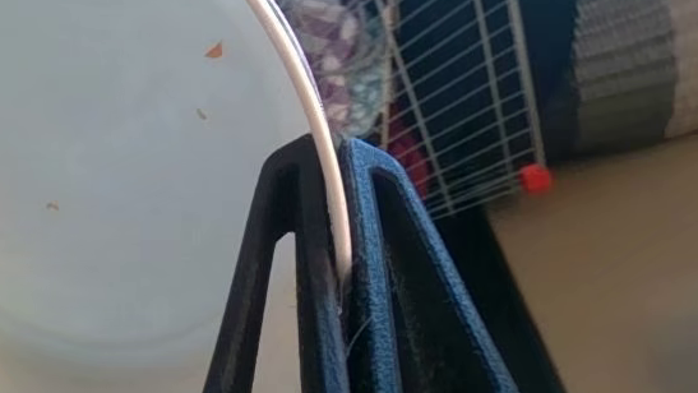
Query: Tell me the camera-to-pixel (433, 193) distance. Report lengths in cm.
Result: It's about 106.4 centimeters away.
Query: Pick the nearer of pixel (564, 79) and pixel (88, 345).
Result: Pixel (88, 345) is nearer.
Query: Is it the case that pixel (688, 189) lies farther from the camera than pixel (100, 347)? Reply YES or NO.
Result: YES
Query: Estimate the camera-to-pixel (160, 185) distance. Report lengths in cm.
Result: Somewhere near 16.6 centimeters.
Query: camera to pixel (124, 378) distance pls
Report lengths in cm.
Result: About 18.1 centimeters from the camera.
